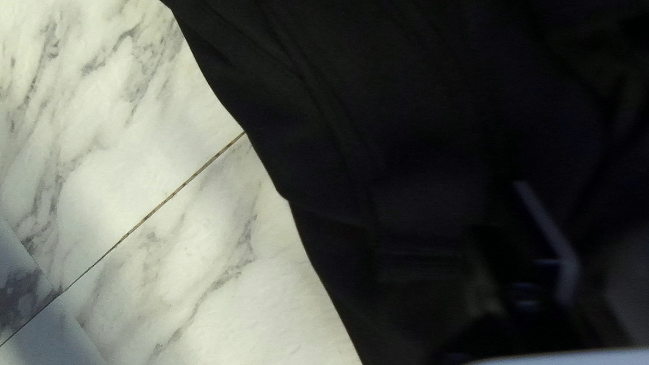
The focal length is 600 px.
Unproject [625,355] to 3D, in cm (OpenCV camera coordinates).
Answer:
(4.0, 2.3, 8.1)

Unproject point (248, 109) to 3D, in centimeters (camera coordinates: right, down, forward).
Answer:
(-2.6, -2.5, 21.5)

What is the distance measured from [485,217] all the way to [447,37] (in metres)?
0.054

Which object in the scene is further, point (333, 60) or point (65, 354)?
point (65, 354)

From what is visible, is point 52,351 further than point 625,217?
Yes

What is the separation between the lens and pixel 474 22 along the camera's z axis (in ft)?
0.568

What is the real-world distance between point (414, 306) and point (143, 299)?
153mm

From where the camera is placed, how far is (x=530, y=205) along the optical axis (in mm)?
140

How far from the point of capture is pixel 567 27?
6.37 inches

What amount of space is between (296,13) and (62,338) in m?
0.249

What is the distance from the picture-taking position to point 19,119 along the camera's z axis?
300mm

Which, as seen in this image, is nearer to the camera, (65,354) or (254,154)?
(254,154)

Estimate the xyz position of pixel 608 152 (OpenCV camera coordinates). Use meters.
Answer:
(0.077, -0.008, 0.168)

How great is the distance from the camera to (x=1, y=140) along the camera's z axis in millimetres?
311

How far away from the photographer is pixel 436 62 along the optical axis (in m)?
0.182

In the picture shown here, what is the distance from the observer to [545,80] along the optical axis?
0.559 feet

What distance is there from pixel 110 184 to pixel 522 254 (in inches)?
8.28

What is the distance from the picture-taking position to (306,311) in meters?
0.252

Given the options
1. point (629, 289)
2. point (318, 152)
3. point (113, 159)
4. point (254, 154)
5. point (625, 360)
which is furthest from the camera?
point (113, 159)

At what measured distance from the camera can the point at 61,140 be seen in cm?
29.0

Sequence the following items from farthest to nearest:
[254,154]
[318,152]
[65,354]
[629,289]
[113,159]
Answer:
[65,354] > [113,159] > [254,154] > [318,152] > [629,289]

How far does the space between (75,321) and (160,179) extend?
0.122 metres
